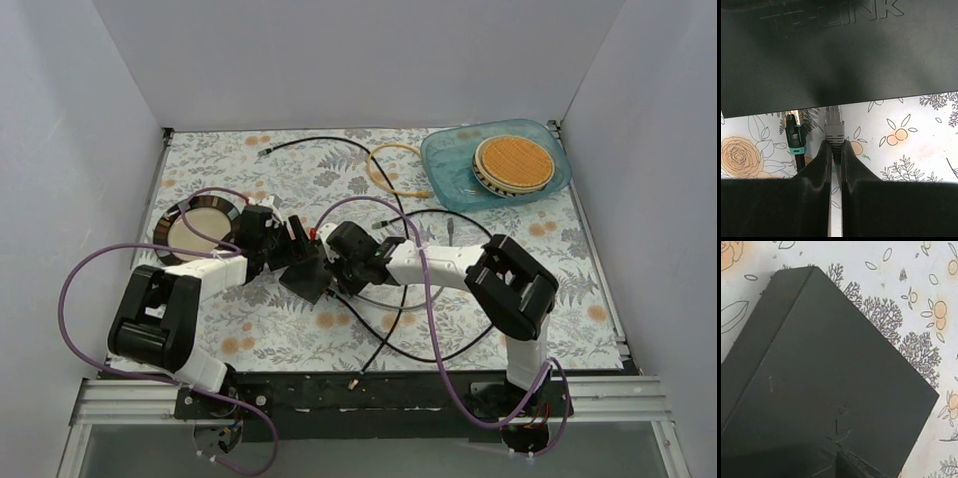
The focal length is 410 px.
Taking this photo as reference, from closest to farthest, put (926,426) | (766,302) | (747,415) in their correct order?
1. (747,415)
2. (766,302)
3. (926,426)

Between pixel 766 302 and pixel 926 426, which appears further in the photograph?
pixel 926 426

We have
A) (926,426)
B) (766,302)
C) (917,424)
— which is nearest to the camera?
(766,302)

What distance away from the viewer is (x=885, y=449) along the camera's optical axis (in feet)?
0.613

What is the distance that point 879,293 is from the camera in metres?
0.212

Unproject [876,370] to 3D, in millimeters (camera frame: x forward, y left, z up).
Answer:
(176, -15, -5)

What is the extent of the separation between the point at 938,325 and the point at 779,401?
13.2 cm

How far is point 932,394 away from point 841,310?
0.073 m

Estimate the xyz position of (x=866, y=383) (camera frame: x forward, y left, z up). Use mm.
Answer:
(173, -11, -10)

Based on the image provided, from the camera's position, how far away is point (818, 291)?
0.151 m

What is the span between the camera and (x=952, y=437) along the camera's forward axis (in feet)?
0.894

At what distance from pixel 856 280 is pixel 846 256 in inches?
0.49

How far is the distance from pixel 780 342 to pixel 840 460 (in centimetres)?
4.6

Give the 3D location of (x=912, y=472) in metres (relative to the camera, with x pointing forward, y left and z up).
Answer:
(0.249, -0.043, -0.067)

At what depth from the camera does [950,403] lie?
0.871ft

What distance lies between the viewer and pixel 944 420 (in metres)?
0.264

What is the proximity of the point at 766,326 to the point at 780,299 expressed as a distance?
12 millimetres

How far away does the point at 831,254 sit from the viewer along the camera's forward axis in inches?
7.39

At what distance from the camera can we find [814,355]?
0.153 m

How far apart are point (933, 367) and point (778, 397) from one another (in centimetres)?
12.9

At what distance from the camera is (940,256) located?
0.240 m

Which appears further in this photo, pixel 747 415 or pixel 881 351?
pixel 881 351

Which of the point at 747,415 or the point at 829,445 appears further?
the point at 829,445
